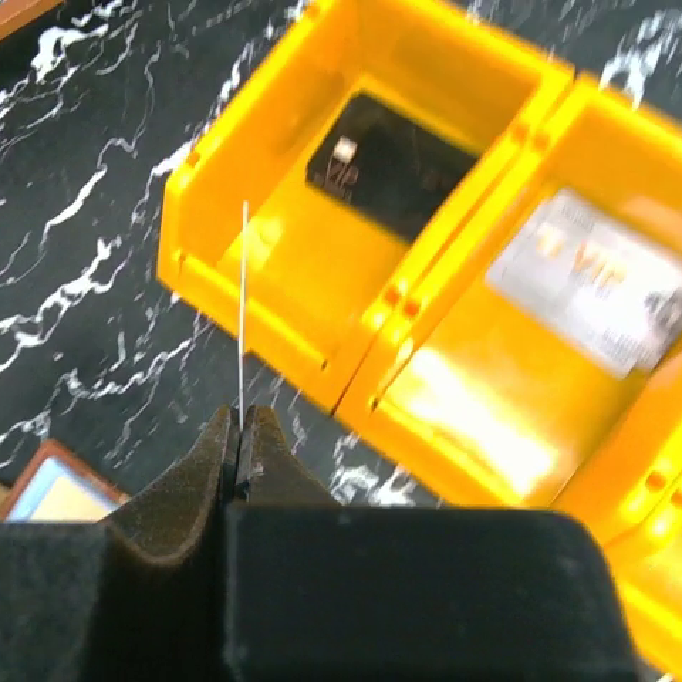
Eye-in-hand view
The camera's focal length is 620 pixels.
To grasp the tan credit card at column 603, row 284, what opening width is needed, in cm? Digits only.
6.4
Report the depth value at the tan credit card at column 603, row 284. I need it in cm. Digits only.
30.9
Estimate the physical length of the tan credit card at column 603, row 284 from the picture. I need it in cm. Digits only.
9.0
